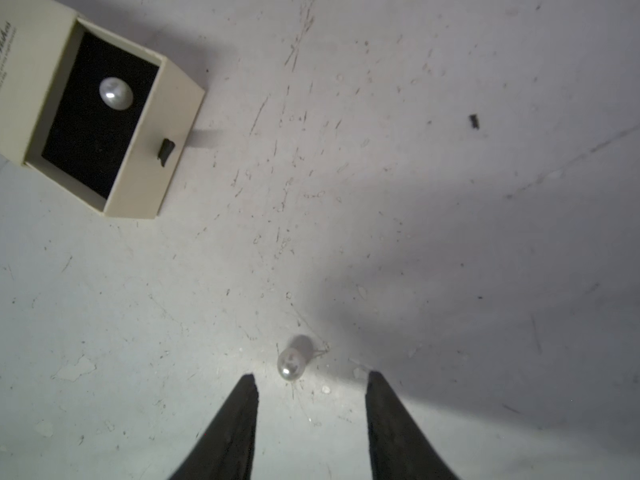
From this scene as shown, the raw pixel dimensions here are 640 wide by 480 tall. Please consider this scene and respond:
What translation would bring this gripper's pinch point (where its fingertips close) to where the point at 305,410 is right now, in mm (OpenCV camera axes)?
(-4, 30, 40)

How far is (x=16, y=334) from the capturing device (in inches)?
7.09

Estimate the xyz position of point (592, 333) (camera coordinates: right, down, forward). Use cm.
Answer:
(10.7, 3.5, 11.1)

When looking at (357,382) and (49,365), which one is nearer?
(357,382)

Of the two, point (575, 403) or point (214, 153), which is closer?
point (575, 403)

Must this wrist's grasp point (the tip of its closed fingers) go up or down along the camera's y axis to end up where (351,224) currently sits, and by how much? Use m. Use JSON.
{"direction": "up", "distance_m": 0.056}

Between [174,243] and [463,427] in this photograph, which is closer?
[463,427]

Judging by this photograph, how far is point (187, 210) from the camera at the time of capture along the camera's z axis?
0.151 meters

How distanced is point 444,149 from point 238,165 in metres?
0.103

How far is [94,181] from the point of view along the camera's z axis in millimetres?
138

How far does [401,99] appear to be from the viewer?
0.127 meters

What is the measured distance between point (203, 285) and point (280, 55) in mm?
124

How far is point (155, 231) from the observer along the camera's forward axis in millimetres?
156

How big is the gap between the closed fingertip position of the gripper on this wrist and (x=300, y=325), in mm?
42

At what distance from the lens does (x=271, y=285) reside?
5.52 inches

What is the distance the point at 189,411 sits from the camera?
0.491ft

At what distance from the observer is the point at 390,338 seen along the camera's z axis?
0.419 ft

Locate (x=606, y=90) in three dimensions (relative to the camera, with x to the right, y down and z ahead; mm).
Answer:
(114, -55, 111)

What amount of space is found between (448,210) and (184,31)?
174mm

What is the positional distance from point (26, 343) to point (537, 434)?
0.979 ft

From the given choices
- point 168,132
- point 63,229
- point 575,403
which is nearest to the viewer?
point 575,403

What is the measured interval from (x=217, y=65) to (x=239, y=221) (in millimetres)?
83

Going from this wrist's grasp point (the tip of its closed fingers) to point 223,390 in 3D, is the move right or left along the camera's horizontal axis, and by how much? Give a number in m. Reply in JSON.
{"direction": "left", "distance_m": 0.049}

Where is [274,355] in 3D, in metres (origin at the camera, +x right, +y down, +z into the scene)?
(-0.024, 0.056, 0.140)

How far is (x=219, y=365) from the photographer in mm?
146

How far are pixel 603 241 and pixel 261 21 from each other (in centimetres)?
18.4

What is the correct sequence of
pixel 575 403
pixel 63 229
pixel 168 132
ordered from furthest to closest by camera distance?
1. pixel 63 229
2. pixel 168 132
3. pixel 575 403
